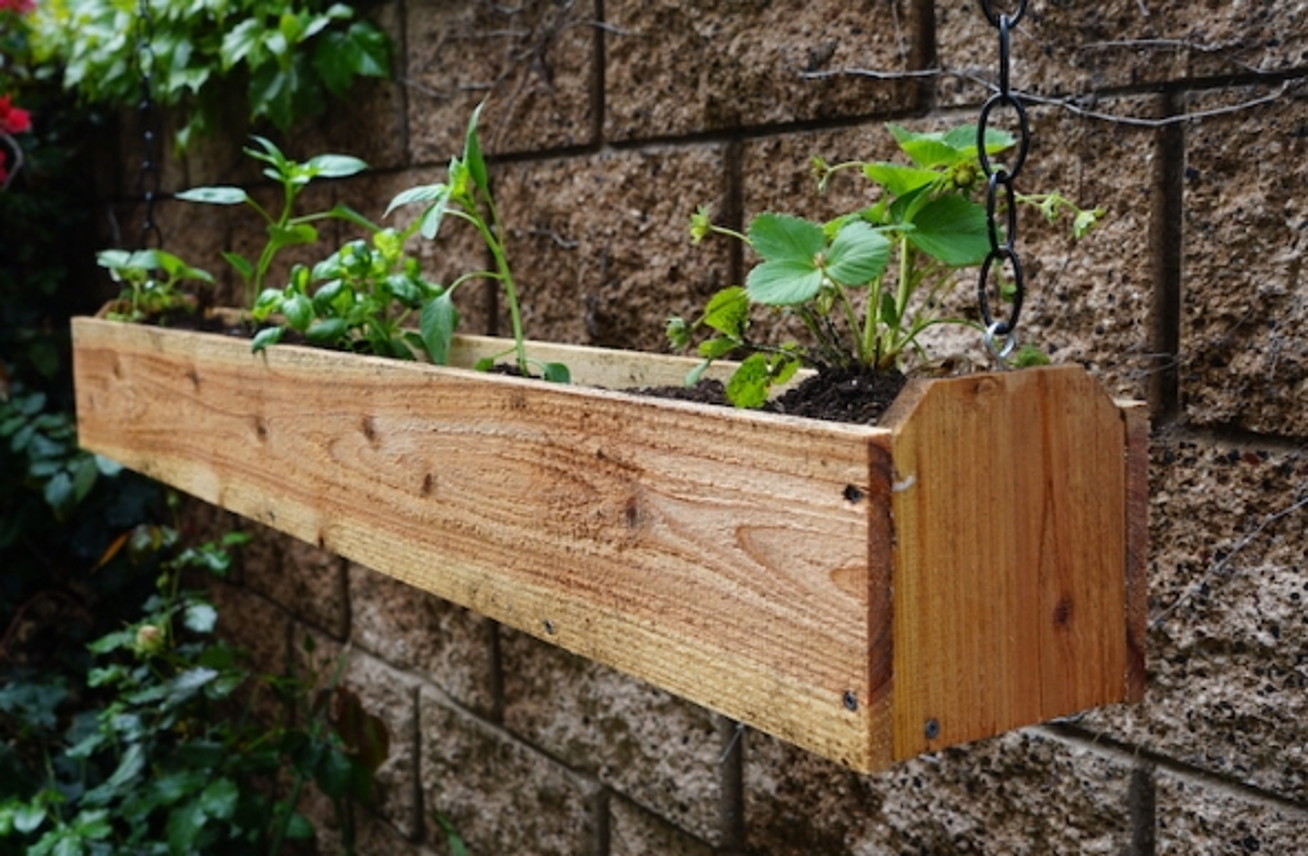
How far does the concrete block near column 1247, row 266 lie from the point of view of this shot, in cm? Answer in a sentence.

The depth is 129 centimetres.

The hanging planter box near column 693, row 523 further away than the surface at column 1191, row 554? True or false?

false

What distance is there between the concrete block near column 1247, row 266 and the green plant near column 859, row 266, in cm? Answer in a sentence.

They're about 31 centimetres apart.

How distant is the hanging planter box near column 693, row 523 from the surface at column 1205, row 458, in cm? Tell me briefly.

Just about 38 centimetres.

Compare the depth of the surface at column 1205, row 458 and the surface at column 1125, row 443; which is closer to the camera? Answer in a sentence.

It's the surface at column 1125, row 443.

Find the distance between the green plant near column 859, row 266 and the camera. Answer in cm. Answer in a sentence.

It's 110 centimetres away.

Tell me the distance from the viewpoint to the surface at column 932, row 111. Answer in cm. Answer in a sentence.

It's roughly 148 centimetres from the lens.

